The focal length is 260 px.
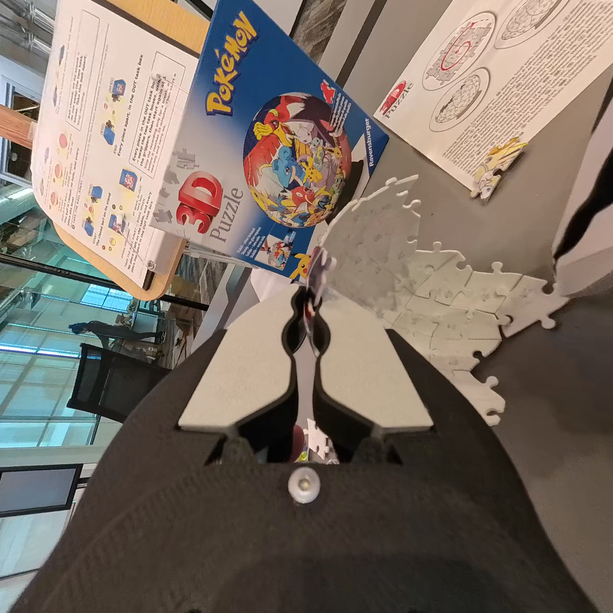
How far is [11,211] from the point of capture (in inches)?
148.02

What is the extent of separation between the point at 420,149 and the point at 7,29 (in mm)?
4572

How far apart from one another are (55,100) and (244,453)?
550 millimetres

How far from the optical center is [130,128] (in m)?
0.32

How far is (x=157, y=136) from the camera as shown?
312mm

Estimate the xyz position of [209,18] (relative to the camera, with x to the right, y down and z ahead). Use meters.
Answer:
(-0.487, -1.449, 1.293)

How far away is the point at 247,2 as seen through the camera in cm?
19.5

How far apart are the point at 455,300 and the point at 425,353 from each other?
1.64 inches

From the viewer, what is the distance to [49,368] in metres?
4.70

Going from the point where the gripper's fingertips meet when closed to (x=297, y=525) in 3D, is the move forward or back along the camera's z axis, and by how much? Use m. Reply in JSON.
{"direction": "back", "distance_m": 0.099}

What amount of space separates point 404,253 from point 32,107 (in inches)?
191.48

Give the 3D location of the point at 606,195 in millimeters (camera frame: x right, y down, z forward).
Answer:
(115, -43, 99)

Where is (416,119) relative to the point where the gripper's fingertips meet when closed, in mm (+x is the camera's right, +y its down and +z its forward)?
(112, -180, 119)

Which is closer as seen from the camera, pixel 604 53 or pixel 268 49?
pixel 604 53

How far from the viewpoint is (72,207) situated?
1.242ft

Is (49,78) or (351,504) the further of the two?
(49,78)

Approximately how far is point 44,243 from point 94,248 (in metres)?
6.69

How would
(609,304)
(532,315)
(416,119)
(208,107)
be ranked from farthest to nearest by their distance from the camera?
(416,119)
(208,107)
(532,315)
(609,304)

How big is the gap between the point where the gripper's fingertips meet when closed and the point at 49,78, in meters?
0.53

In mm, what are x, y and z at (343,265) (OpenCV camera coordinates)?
(25, -28, 173)

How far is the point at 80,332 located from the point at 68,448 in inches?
73.46

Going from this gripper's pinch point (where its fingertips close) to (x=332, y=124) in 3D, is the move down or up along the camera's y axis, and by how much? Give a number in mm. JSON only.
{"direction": "up", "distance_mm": 172}

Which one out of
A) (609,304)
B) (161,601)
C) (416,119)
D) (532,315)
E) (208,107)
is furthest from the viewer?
(416,119)

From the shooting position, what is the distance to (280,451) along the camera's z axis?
25.3cm

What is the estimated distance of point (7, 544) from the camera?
3.19m

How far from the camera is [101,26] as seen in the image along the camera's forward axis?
302 millimetres

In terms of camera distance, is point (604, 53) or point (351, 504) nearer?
point (351, 504)
